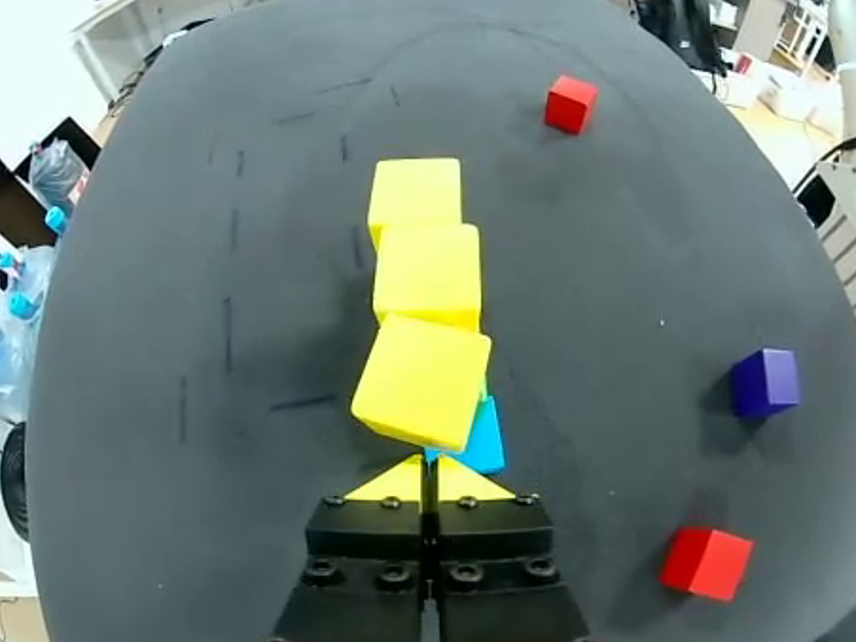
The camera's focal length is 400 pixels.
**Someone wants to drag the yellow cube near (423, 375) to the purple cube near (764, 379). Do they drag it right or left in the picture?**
right

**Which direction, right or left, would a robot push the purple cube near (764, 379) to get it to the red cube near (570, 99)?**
left

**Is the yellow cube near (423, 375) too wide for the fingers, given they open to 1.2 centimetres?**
yes

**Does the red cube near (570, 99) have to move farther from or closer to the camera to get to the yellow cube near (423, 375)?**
closer

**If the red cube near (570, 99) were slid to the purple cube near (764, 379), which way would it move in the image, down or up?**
down

